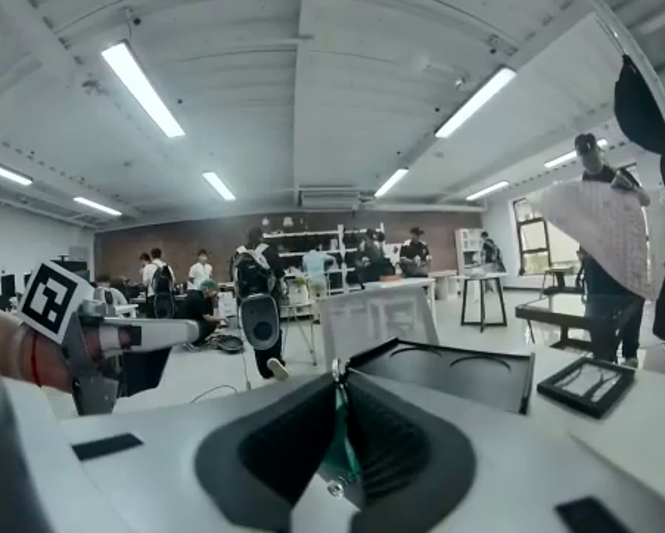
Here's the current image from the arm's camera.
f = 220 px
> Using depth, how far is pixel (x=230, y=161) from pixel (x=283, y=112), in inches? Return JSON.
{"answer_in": 57.2}
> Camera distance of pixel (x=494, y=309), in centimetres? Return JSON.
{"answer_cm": 344.8}
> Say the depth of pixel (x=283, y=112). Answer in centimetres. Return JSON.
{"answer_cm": 241.0}
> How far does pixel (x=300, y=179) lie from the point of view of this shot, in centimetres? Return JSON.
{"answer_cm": 429.8}
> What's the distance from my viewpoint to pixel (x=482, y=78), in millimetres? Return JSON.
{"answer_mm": 1715}
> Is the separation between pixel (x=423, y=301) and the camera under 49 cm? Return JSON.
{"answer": false}
